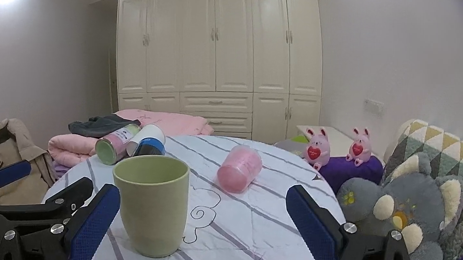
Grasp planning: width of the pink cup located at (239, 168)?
6.0 cm.
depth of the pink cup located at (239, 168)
30.7 cm.
